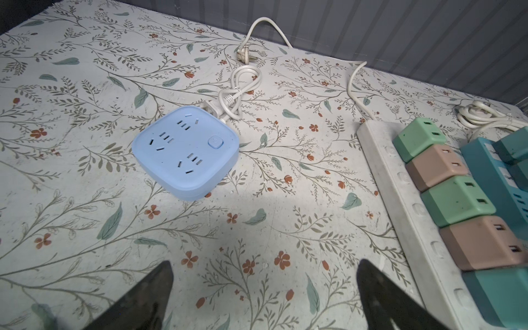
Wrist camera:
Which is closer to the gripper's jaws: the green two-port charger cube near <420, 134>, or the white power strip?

the white power strip

